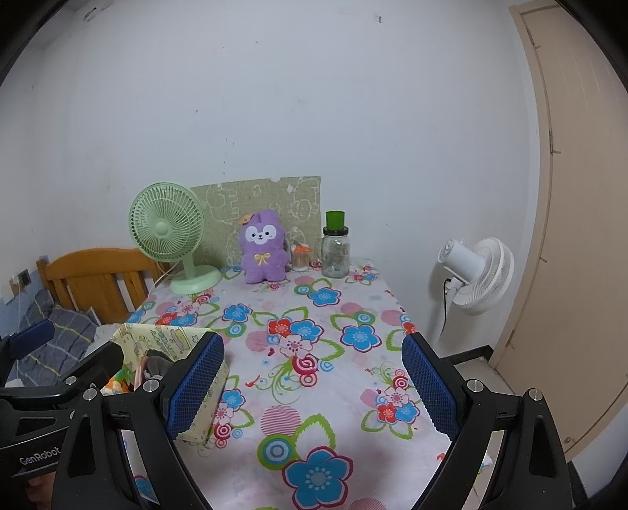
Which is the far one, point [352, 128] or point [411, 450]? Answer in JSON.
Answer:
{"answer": "point [352, 128]"}
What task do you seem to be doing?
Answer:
Probably handling items on a table
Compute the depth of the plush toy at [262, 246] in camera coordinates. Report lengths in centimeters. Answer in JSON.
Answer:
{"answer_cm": 67.8}
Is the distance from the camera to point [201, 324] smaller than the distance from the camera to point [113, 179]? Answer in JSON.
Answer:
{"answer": true}
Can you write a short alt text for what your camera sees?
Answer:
A gripper reaches toward a table with a floral cloth, holding several household items against a white wall.
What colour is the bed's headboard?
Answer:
Orange-brown
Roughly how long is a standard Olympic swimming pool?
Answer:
An Olympic swimming pool is 50 metres long.
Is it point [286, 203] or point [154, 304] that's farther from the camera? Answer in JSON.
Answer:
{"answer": "point [286, 203]"}
